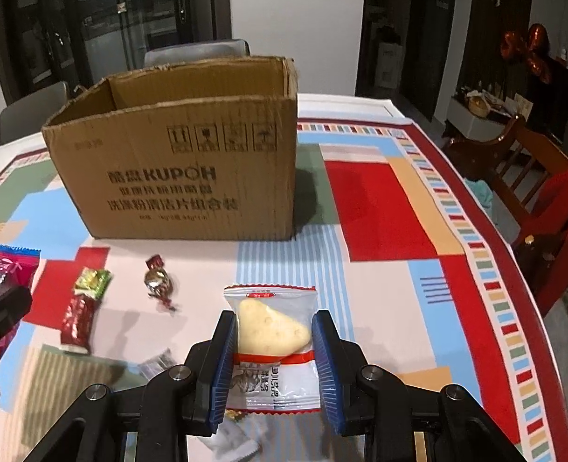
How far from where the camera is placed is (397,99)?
9.169 feet

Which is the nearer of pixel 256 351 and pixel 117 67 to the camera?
pixel 256 351

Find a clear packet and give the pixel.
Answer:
(273, 340)

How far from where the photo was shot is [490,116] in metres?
1.644

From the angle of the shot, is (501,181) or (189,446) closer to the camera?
(189,446)

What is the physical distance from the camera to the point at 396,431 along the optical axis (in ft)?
0.165

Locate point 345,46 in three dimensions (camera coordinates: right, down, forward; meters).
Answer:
(0.294, -0.860, 1.127)

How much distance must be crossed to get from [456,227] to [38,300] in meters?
0.494

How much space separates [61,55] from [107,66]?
1.261ft

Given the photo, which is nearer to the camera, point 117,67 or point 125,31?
point 125,31

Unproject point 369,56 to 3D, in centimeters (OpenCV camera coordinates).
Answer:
(100.5, -204.2, 281.8)

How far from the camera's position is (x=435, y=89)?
7.409 feet

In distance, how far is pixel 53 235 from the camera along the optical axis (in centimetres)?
29.0

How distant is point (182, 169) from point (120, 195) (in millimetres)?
75

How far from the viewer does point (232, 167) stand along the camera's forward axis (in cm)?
22.0

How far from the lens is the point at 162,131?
19.3 cm

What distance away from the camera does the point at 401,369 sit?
19.5cm

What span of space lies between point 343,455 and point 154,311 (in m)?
0.194
